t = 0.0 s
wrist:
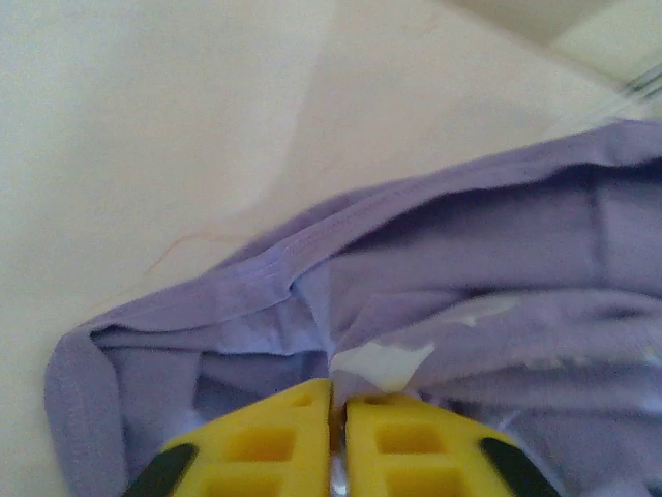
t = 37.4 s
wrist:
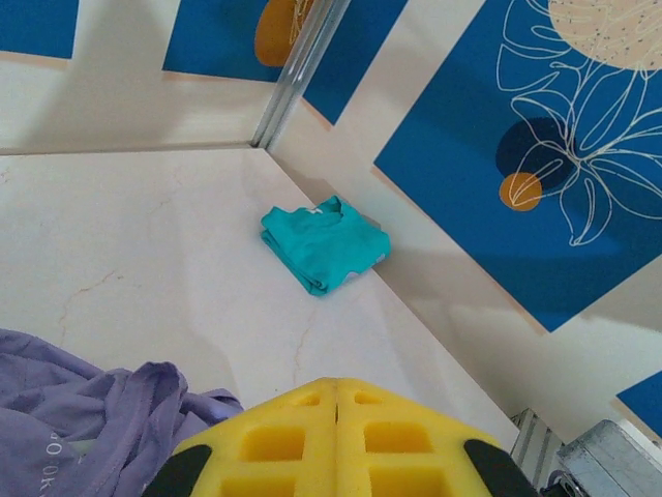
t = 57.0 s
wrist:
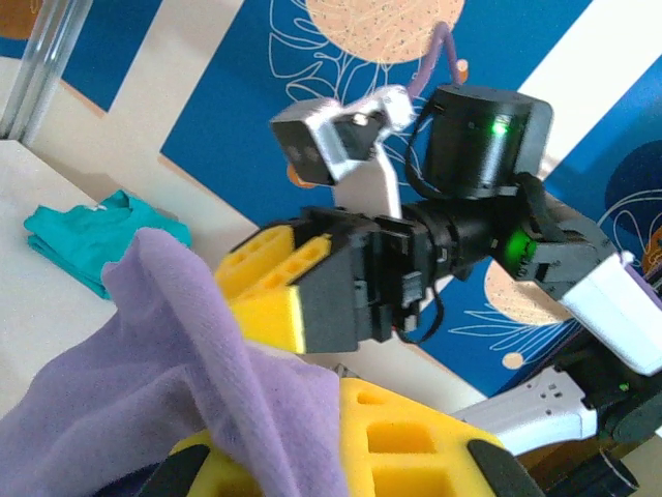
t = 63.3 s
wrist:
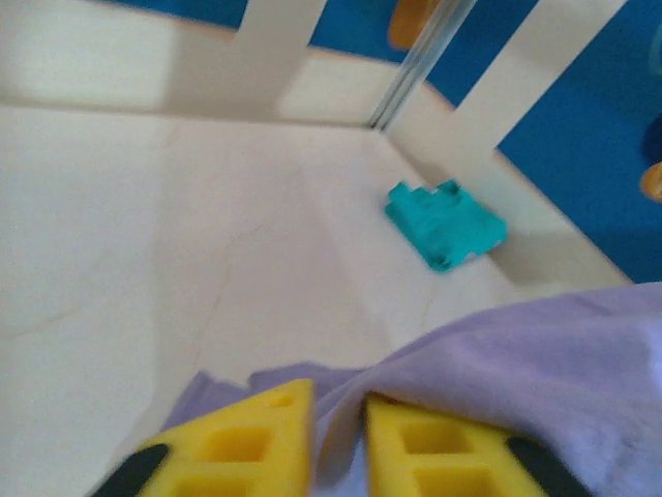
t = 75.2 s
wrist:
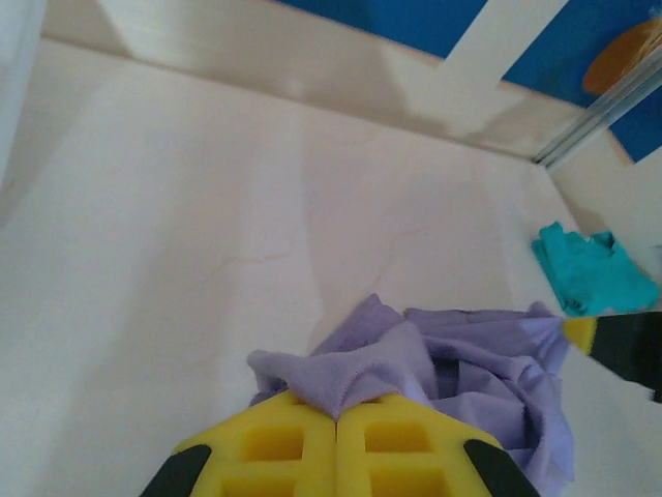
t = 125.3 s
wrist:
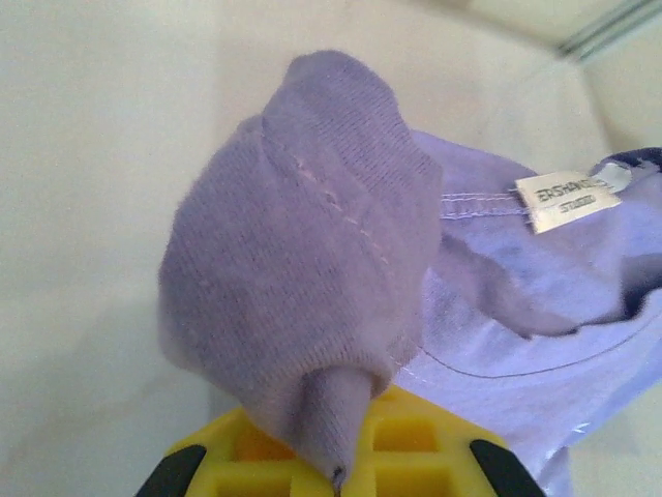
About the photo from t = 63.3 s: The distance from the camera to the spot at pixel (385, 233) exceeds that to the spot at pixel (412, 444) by 555 millimeters.
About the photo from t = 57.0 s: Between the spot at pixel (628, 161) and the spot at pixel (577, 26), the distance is 213 millimeters.
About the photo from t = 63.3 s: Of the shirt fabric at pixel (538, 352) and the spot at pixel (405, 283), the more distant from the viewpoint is the spot at pixel (405, 283).
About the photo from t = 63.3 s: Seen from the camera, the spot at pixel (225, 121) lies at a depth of 625 millimeters.
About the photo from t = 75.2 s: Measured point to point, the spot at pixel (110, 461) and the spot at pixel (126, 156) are 307 millimeters apart.
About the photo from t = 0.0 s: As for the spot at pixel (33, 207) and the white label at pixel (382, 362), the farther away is the spot at pixel (33, 207).
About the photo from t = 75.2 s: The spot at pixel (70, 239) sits 374 millimeters from the camera.
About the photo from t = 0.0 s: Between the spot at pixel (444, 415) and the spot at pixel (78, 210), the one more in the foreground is the spot at pixel (444, 415).
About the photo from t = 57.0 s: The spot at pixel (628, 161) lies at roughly 609 millimeters from the camera.
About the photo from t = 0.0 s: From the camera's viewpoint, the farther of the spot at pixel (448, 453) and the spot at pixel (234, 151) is the spot at pixel (234, 151).
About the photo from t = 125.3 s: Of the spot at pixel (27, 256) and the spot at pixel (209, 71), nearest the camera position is the spot at pixel (27, 256).
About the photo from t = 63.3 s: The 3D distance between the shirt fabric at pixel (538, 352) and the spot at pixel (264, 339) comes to 353 millimeters.
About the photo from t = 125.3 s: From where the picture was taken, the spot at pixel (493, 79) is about 441 millimeters away.
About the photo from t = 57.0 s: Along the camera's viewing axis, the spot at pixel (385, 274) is 213 millimeters out.
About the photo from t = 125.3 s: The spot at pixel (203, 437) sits 67 millimeters from the camera.
